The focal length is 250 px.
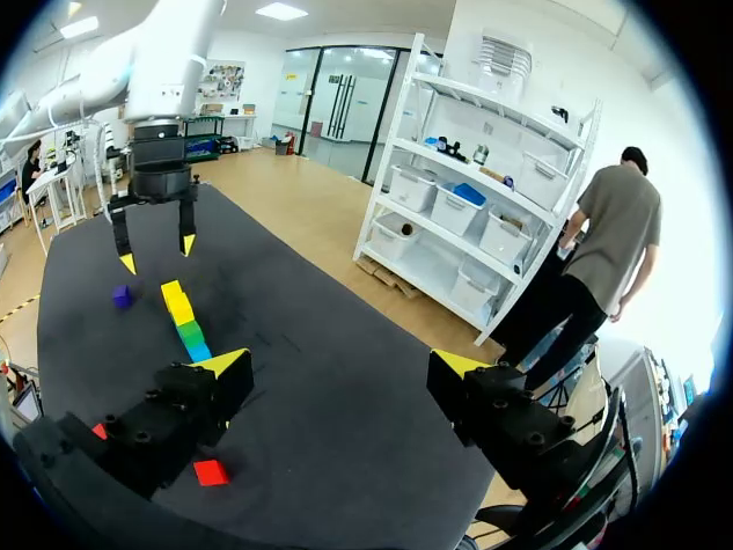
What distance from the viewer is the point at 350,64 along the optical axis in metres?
2.63

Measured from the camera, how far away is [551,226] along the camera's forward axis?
1.01m

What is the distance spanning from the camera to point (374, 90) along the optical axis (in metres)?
2.67

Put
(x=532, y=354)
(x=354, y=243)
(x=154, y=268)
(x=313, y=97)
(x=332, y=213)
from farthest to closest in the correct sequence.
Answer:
1. (x=313, y=97)
2. (x=332, y=213)
3. (x=354, y=243)
4. (x=532, y=354)
5. (x=154, y=268)

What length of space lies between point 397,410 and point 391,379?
0.06 metres

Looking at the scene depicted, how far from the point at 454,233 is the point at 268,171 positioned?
8.994 ft

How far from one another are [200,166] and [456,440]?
13.360 ft

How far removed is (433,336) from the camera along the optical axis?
4.894ft

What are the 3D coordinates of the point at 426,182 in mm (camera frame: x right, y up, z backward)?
(366, 549, -1361)

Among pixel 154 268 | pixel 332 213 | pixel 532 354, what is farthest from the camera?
pixel 332 213

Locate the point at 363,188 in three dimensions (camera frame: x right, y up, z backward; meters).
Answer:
(-0.039, 1.221, -3.301)

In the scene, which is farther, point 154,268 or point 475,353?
point 475,353

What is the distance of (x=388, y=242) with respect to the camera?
1674 millimetres

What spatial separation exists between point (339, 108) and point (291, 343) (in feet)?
12.43

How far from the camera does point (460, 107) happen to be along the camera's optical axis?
1.37 m

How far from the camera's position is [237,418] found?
0.25 meters

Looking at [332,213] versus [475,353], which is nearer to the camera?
[475,353]

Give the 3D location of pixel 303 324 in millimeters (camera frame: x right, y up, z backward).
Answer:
(-109, -88, -416)

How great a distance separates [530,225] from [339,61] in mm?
3534

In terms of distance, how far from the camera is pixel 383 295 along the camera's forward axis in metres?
1.67

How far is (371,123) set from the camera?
2968 mm

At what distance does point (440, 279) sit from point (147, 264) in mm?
1672

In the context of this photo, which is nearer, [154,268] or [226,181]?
[154,268]
